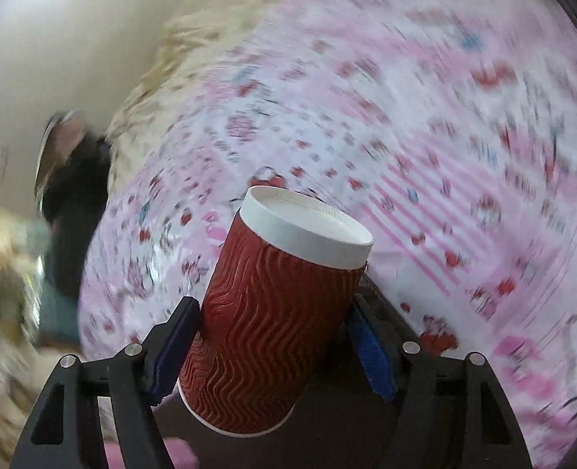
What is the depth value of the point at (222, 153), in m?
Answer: Approximately 0.337 metres
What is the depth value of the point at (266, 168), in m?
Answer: Approximately 0.270 metres
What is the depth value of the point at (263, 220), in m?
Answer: Approximately 0.086 metres
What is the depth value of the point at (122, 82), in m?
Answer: Approximately 0.969 metres
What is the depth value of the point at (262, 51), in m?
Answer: Approximately 0.391 metres
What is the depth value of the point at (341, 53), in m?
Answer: Approximately 0.256 metres
